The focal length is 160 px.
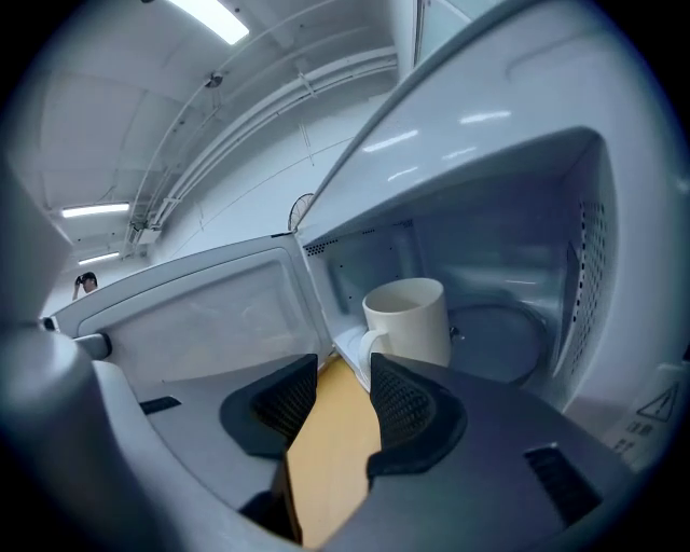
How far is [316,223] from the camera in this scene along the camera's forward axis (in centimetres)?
16.3

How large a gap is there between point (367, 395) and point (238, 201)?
2824 mm

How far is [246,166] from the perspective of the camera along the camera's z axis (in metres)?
2.002

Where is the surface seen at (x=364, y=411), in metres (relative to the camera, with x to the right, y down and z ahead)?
(0.030, 0.184, 0.173)

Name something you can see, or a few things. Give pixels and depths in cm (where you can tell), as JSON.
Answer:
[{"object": "glass turntable", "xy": [507, 333]}, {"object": "white cup", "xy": [410, 316], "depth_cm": 12.0}, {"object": "open door", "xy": [206, 318], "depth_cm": 16.1}]

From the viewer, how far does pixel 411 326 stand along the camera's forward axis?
0.121 meters

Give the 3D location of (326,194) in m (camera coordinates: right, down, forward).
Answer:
(-0.012, -0.058, 0.117)

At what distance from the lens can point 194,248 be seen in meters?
2.714

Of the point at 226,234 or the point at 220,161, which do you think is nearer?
the point at 220,161

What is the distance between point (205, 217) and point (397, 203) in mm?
3612

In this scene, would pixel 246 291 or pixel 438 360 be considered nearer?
pixel 438 360

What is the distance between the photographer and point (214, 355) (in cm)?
15.9

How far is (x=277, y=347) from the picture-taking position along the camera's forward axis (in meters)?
0.229

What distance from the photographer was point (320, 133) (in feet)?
5.418

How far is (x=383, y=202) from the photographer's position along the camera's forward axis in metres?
0.069

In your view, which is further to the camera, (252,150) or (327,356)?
(252,150)

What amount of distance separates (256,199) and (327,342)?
243.1cm

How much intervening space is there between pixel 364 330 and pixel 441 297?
0.185m
